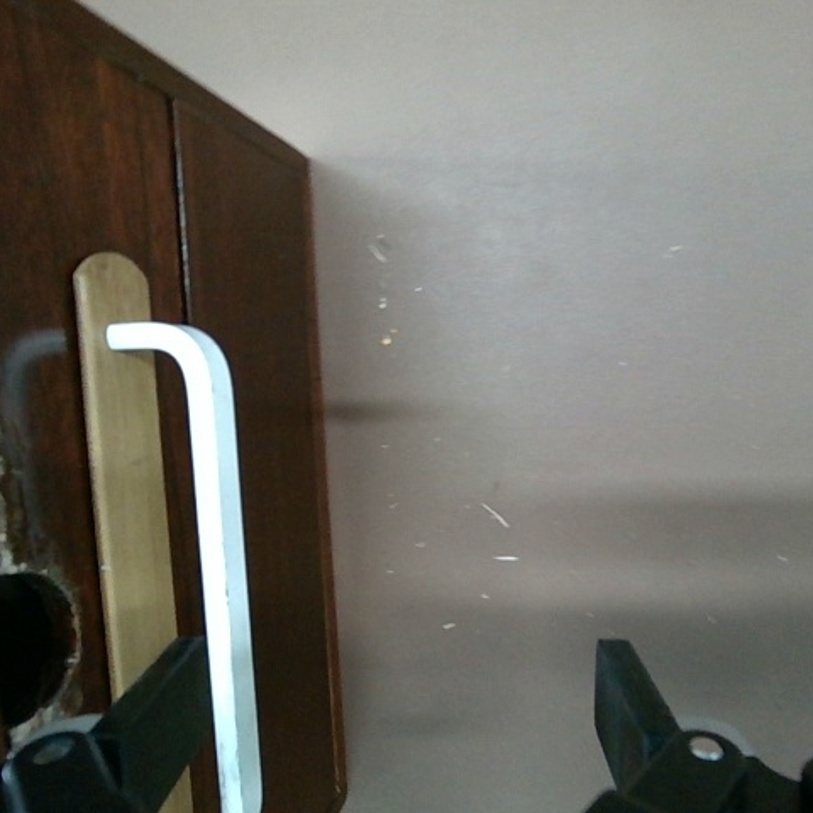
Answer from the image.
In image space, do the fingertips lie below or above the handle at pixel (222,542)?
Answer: Below.
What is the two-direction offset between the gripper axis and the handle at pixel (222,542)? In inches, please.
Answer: Left by 2.0 in / up by 1.0 in.
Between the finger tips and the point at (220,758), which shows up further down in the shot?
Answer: The point at (220,758).
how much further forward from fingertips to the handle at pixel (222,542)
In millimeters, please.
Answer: 17 mm.
